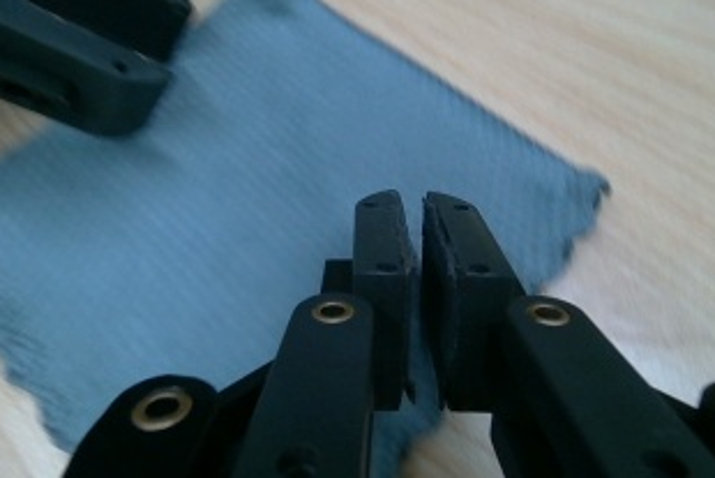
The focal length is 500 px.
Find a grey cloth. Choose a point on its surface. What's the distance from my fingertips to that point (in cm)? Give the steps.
Where the fingertips would meet: at (410, 248), depth ≈ 11.2 cm
Grey cloth: at (125, 255), depth ≈ 12.1 cm
Ahead = object depth - fingertip depth = 12.1 - 11.2 = 0.9 cm
Right of the fingertips ≈ -6.8 cm
Down from the fingertips ≈ 0.2 cm
Distance = sqrt(ahead^2 + right^2 + down^2) = sqrt(0.9^2 + (-6.8)^2 + 0.2^2) = 6.9 cm
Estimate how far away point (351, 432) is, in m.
0.05
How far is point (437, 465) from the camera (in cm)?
9.8
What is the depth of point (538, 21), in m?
0.16
